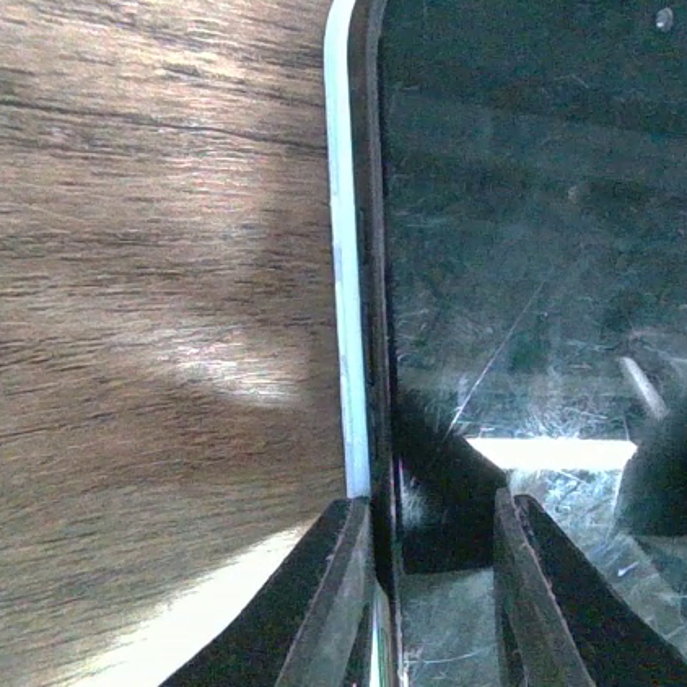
the phone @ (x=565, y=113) from fingertips, gripper axes: right: 1.9 centimetres; up: 5.8 centimetres; forward: 2.2 centimetres
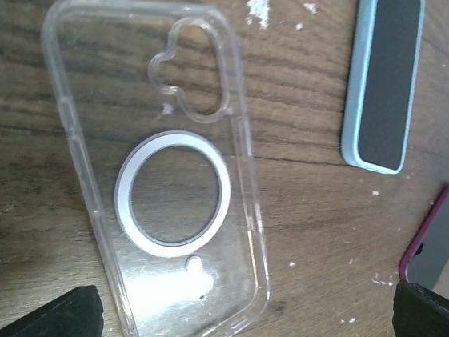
the phone @ (x=390, y=18) from fingertips, gripper axes: right: 10.3 centimetres; up: 8.9 centimetres; forward: 18.0 centimetres
